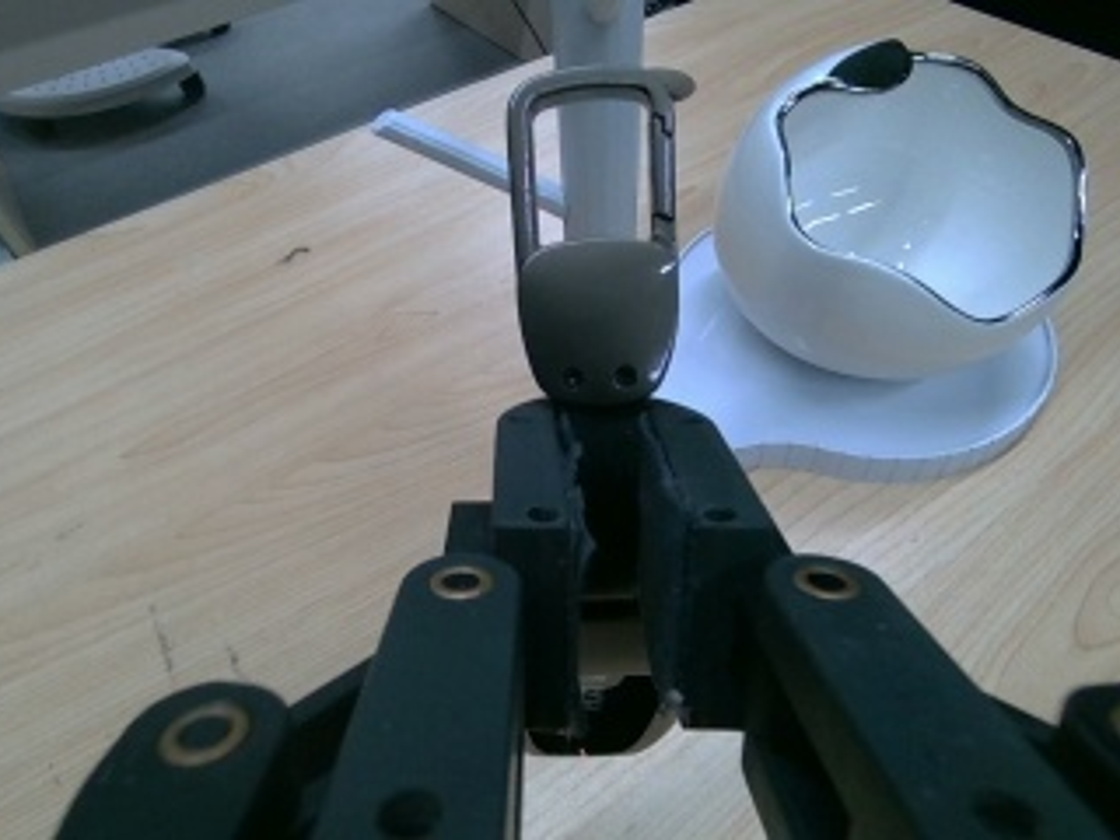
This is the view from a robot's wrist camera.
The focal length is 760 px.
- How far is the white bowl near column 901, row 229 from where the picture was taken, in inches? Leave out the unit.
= 13.5
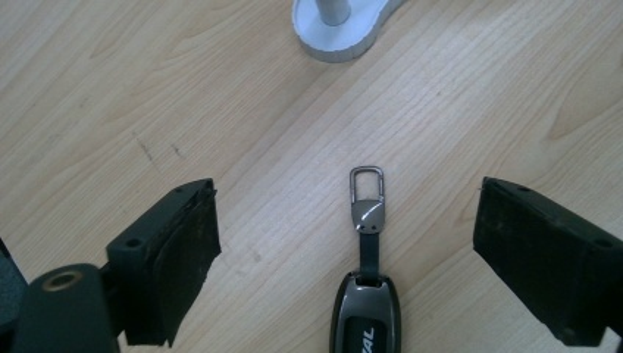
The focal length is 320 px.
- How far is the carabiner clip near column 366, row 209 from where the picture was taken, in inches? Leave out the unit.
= 7.9
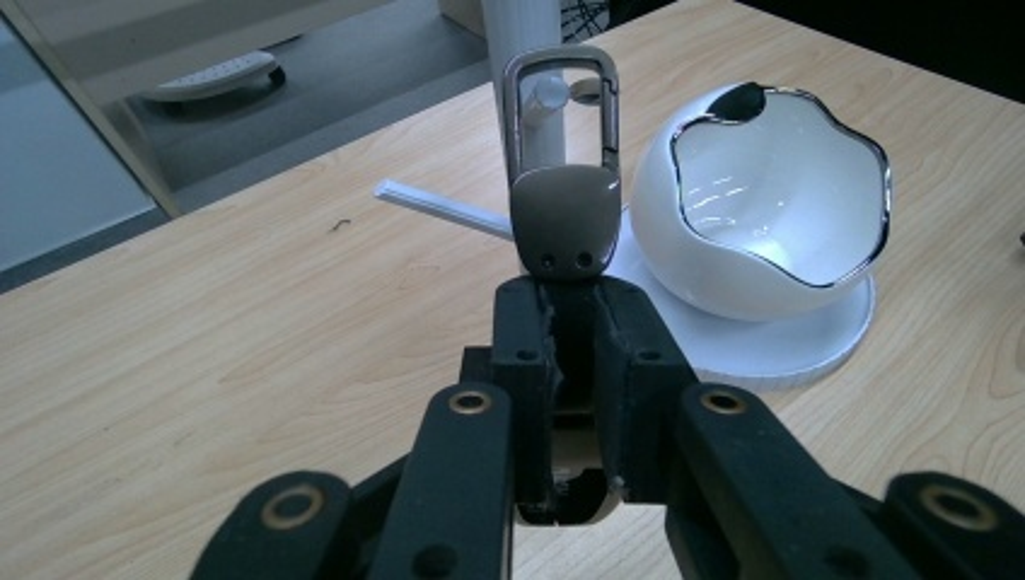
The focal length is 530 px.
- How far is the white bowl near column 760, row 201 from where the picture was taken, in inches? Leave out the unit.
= 13.2
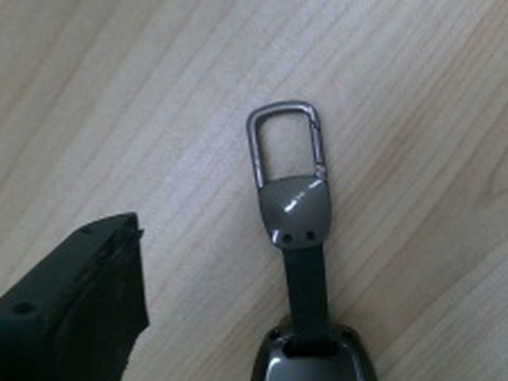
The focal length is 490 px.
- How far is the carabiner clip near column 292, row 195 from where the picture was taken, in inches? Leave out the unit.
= 5.6
